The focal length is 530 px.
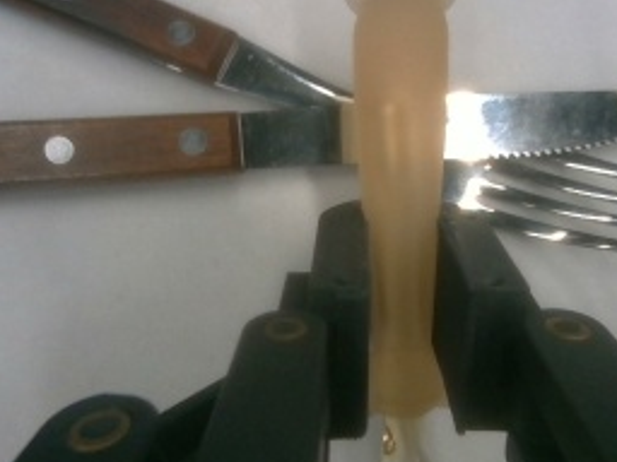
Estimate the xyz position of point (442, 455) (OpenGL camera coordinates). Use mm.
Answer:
(27, -45, -105)

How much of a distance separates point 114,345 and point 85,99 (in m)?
0.06

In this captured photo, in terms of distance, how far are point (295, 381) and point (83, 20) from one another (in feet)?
0.32

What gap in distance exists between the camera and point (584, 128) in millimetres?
116

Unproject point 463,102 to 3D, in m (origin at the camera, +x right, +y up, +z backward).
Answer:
(0.036, 0.030, -0.117)

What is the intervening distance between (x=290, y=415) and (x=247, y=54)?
0.09 m

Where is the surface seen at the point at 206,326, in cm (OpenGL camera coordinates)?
(-2.2, -2.1, -12.0)

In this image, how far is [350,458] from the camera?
97 mm

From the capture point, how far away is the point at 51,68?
0.411 feet

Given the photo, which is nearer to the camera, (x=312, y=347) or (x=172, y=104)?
(x=312, y=347)

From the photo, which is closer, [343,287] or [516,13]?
[343,287]

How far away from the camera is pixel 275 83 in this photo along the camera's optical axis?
118mm

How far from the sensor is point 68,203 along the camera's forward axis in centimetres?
12.2

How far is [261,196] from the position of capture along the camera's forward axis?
12.2 cm

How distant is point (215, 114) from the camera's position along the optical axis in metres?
0.11

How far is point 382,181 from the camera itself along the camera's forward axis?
7.8cm

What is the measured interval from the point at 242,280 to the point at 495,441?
0.215 ft

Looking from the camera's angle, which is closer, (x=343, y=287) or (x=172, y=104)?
(x=343, y=287)

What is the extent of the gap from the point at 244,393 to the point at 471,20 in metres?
0.11

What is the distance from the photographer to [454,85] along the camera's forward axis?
0.409 feet

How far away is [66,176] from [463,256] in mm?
83
